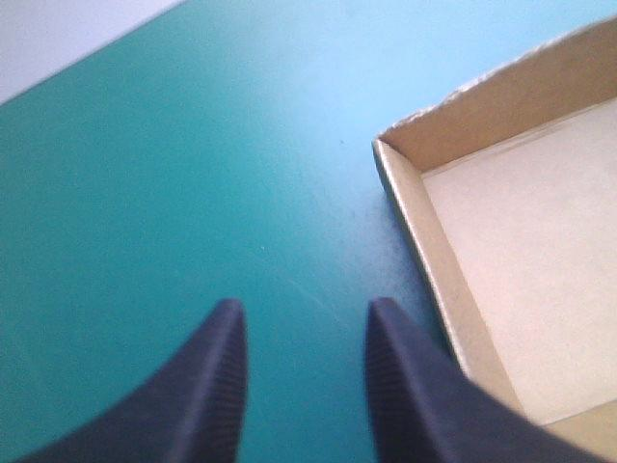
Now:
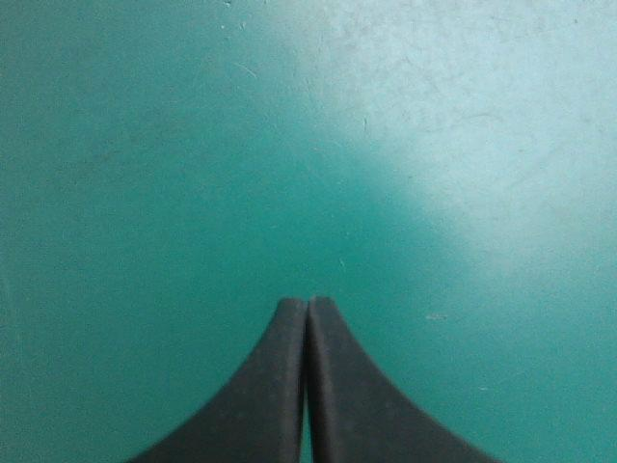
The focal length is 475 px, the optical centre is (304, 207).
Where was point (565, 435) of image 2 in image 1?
out of view
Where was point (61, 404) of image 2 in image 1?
out of view
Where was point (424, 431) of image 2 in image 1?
on the gripper
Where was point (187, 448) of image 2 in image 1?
on the gripper
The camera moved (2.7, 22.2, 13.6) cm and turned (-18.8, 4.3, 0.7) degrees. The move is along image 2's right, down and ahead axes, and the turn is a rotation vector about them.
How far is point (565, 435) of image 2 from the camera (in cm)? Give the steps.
In image 1: out of view, so can't triangulate
Depth by eye ≈ 22.2 cm
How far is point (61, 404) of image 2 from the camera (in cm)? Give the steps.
In image 1: out of view, so can't triangulate
Depth by eye ≈ 26.4 cm
